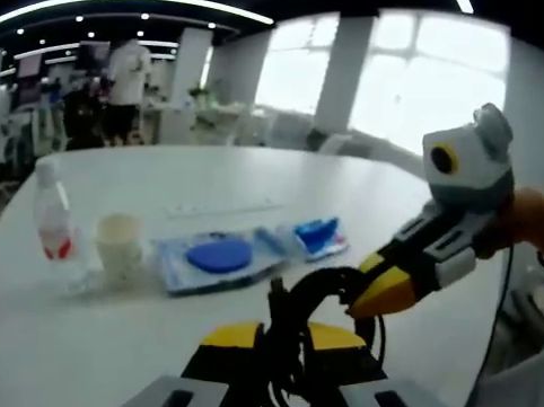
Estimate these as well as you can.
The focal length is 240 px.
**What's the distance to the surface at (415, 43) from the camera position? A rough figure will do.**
73 in

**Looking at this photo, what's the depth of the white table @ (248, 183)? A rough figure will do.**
28 in

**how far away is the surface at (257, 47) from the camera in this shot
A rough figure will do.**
163 in

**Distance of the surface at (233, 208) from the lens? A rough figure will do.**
21 in

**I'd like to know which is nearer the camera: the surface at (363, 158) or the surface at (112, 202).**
the surface at (112, 202)

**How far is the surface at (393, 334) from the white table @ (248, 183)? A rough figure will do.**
22 in

